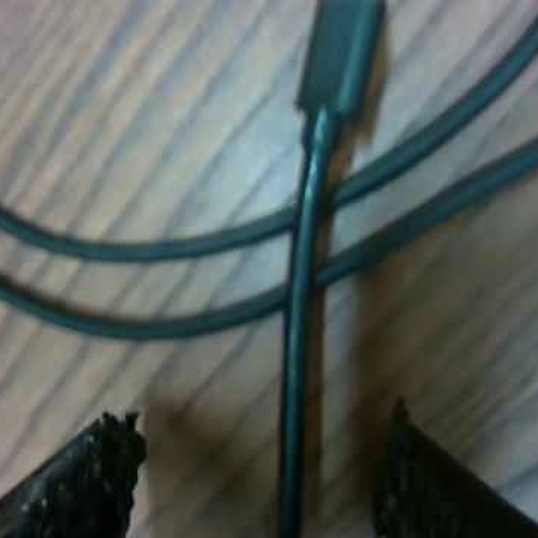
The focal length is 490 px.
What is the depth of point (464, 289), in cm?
9.4
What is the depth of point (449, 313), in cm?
9.4
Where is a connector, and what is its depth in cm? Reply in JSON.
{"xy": [347, 24], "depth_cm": 8.0}
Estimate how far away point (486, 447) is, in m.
0.09
